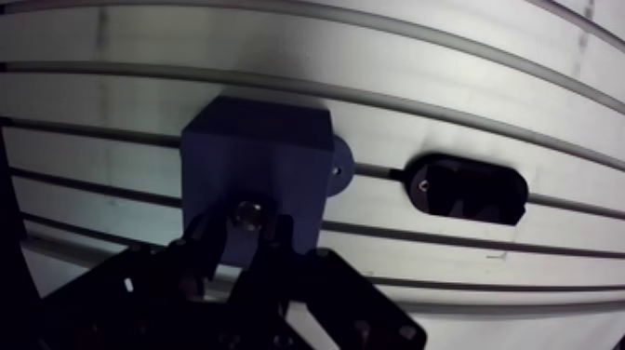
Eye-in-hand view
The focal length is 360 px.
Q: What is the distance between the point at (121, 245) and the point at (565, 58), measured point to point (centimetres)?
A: approx. 39.5 centimetres
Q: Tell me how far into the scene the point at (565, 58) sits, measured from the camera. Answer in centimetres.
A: approx. 20.0 centimetres
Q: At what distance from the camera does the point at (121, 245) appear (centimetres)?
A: approx. 28.4 centimetres
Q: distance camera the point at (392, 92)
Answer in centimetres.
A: approx. 22.1 centimetres
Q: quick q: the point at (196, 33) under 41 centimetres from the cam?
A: yep
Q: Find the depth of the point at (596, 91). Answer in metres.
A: approx. 0.216 metres
